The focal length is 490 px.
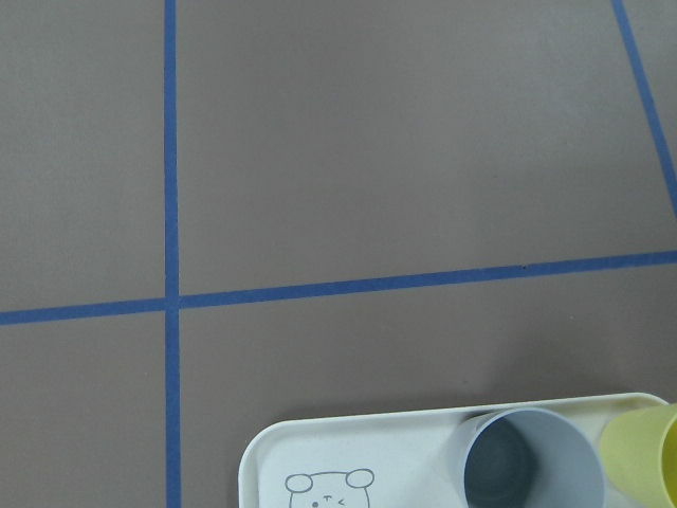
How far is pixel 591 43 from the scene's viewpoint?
0.43 m

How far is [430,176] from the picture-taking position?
39.7cm

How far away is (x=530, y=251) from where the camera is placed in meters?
0.38

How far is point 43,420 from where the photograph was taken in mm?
345

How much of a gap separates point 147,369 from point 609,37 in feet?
1.56

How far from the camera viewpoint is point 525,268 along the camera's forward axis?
379 mm

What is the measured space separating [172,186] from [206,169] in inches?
1.17

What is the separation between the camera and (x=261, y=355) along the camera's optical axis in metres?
0.36

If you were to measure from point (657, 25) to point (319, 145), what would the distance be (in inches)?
12.76

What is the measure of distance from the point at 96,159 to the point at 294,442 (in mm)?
271

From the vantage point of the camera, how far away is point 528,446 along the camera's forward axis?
332 mm

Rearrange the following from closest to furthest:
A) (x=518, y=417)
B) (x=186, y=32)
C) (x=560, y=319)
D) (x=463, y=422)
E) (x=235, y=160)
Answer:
(x=518, y=417)
(x=463, y=422)
(x=560, y=319)
(x=235, y=160)
(x=186, y=32)

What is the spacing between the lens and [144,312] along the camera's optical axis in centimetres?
36.6

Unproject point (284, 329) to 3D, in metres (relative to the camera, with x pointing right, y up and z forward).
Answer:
(-0.041, -0.054, 0.364)

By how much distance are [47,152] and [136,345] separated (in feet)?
0.58

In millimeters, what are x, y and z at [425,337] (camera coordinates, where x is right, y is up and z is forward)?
(64, -59, 364)

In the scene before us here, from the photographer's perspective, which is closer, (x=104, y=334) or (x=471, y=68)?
(x=104, y=334)

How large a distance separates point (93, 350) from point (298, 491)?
178mm

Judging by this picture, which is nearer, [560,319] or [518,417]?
[518,417]

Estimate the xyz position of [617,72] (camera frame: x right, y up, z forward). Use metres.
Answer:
(0.241, 0.160, 0.424)

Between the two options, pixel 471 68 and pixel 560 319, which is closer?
pixel 560 319

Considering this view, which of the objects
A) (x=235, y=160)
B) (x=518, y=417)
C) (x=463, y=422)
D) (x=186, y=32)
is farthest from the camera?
(x=186, y=32)

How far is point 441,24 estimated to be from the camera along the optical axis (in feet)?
1.43
